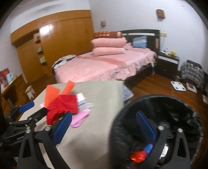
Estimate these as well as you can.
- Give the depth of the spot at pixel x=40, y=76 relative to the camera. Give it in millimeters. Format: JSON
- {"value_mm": 2645}
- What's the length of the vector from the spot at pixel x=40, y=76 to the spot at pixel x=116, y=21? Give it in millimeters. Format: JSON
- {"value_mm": 3693}
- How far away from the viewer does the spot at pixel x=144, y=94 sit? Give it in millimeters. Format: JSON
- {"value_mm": 1042}
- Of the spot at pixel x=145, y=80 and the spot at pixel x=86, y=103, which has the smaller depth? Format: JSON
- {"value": "spot at pixel x=86, y=103"}
